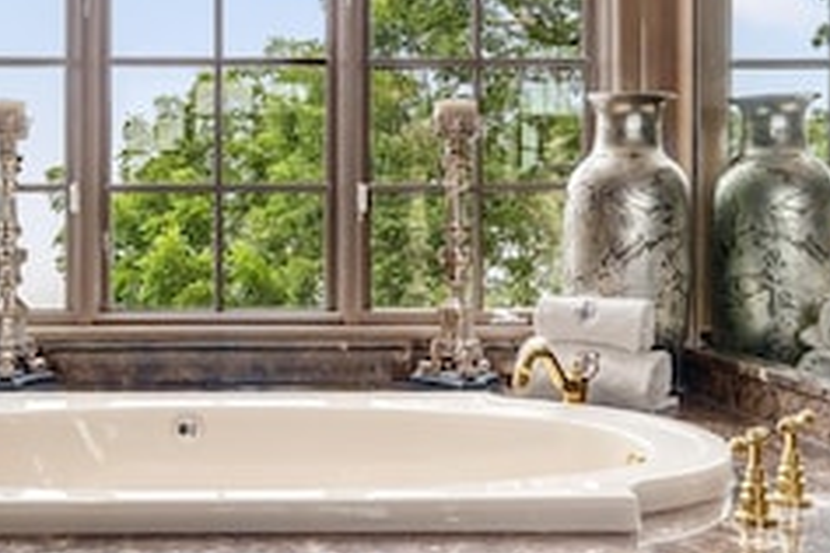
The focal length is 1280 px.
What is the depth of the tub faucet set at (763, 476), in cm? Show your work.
Endpoints: (793, 412), (792, 526)
Actual size ≈ 15.3 cm
Apparent size = √((793 - 792)² + (526 - 412)²) = 114 px
Depth = focal length × actual size / apparent size = 1280 × 15.3 / 114 = 171.8 cm
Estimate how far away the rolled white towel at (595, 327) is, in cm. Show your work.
Endpoints: (533, 321), (656, 326)
Actual size ≈ 24.0 cm
Apparent size = √((656 - 533)² + (326 - 321)²) = 123 px
Depth = focal length × actual size / apparent size = 1280 × 24.0 / 123 = 249.8 cm
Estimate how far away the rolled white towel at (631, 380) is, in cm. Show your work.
Endpoints: (589, 380), (673, 380)
Actual size ≈ 16.4 cm
Apparent size = 673 - 589 = 84 px
Depth = focal length × actual size / apparent size = 1280 × 16.4 / 84 = 249.9 cm
